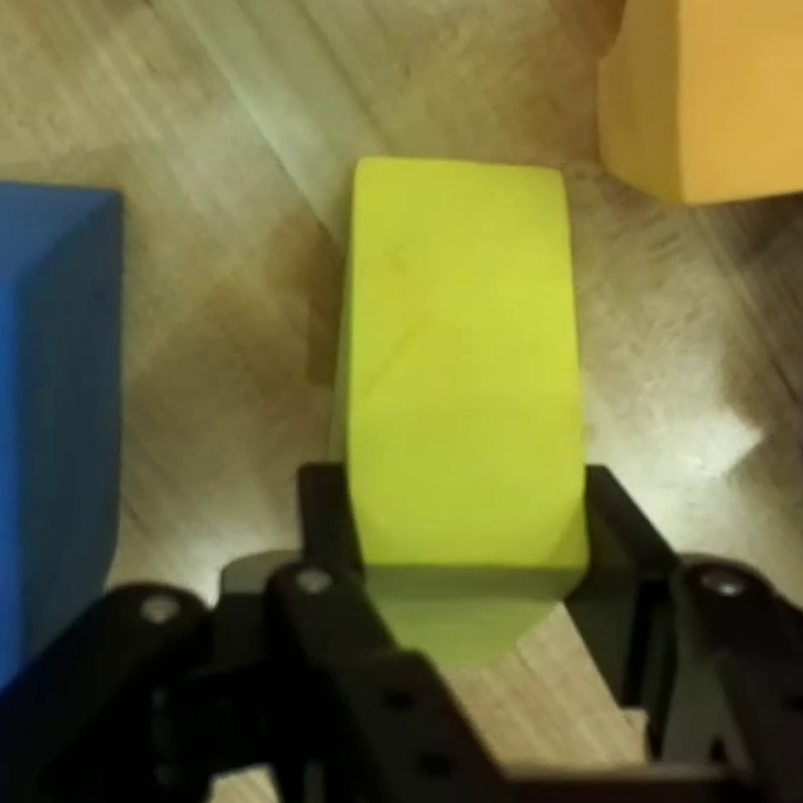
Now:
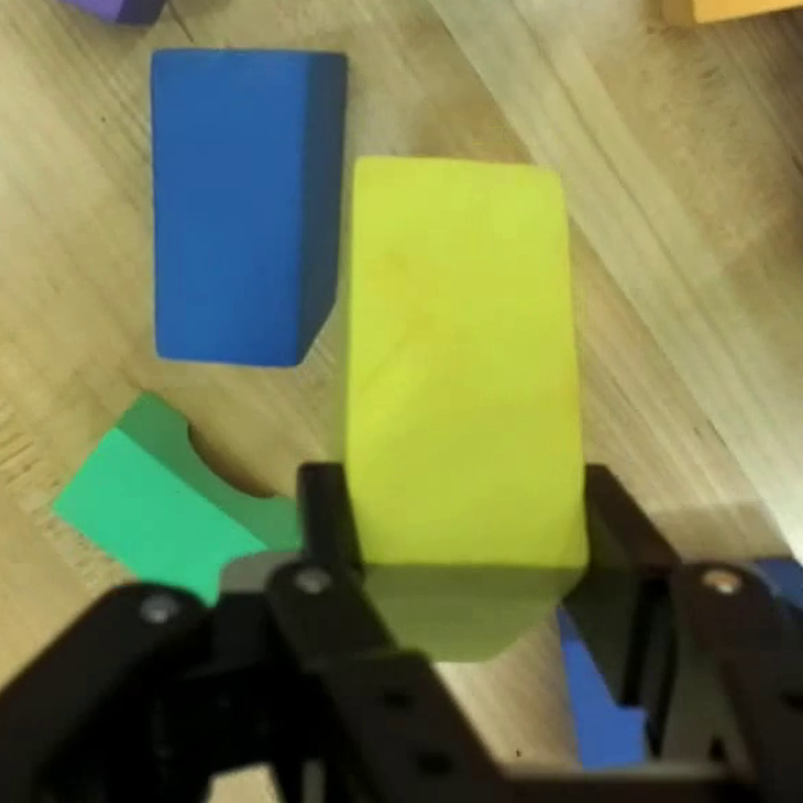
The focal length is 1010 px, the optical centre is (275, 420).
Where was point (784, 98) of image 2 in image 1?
[766, 280]
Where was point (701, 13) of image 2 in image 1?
[692, 186]
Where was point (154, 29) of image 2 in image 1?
out of view
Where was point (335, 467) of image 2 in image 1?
on the gripper
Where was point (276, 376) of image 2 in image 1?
hidden
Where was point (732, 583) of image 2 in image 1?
on the gripper
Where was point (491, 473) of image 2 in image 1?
moved
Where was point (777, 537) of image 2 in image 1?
out of view
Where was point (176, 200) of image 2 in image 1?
out of view
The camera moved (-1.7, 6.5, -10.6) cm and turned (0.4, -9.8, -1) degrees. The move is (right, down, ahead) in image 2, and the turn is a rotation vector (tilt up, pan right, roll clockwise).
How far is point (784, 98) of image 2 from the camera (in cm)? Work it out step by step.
Same point in image 1: (766, 280)
Lens distortion: small
Without the rotation = (766, 280) rotated by (-0.4, 9.8, 1) degrees = (1004, 284)
Parallax in x = 1004 - 784 = 220 px
Pixels from centre = 1004 - 275 = 729 px
Depth = (focal length * move right - pixels from centre * move ahead) / parallax = (1010 * (-1.7) - 729 * (-10.6)) / 220 = (-1717 - (-7727.4)) / 220 = 6010.4 / 220 = 27.3 cm
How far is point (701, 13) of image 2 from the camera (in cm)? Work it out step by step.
Same point in image 1: (692, 186)
Lens distortion: small
Without the rotation = (692, 186) rotated by (-0.4, 9.8, 1) degrees = (915, 182)
Parallax in x = 915 - 701 = 214 px
Pixels from centre = 915 - 275 = 640 px
Depth = (focal length * move right - pixels from centre * move ahead) / parallax = (1010 * (-1.7) - 640 * (-10.6)) / 214 = (-1717 - (-6784)) / 214 = 5067 / 214 = 23.7 cm
